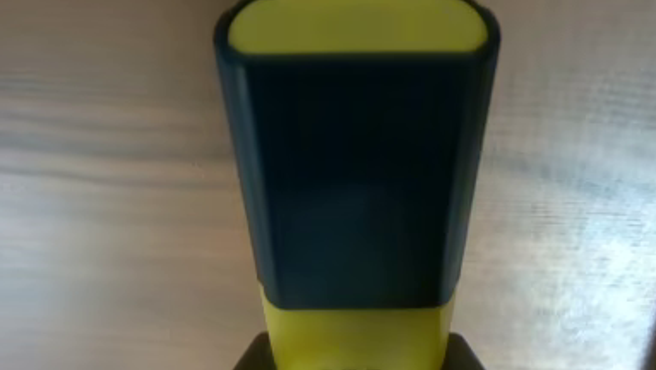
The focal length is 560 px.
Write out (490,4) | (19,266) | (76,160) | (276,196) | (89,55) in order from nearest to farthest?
(276,196) → (490,4) → (89,55) → (76,160) → (19,266)

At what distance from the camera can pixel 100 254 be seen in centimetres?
20.7

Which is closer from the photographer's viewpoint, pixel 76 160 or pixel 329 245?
pixel 329 245

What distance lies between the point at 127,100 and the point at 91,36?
0.068 feet

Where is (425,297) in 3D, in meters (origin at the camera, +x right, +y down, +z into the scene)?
(0.012, 0.014, 0.069)

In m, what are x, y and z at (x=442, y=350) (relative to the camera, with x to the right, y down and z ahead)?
(0.016, 0.023, 0.077)

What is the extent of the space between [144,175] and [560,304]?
14.4cm

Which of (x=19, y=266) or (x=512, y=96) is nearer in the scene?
(x=512, y=96)

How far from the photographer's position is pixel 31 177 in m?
0.195

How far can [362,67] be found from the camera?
0.051 meters

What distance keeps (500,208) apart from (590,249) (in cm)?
3.2

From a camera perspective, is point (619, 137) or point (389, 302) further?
point (619, 137)

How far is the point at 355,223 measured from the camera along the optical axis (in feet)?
0.204

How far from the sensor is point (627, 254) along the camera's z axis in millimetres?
169

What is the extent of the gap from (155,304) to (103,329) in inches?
1.16

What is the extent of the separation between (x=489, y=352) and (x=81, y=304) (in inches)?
6.11

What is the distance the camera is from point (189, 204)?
0.189m

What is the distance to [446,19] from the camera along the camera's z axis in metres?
0.054

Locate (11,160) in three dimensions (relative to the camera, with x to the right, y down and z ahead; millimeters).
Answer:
(-106, -9, 193)

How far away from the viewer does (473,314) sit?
191 mm

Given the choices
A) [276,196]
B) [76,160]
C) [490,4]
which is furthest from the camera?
[76,160]

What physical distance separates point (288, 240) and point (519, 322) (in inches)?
5.91

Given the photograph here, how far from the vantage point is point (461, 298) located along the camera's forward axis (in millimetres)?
189
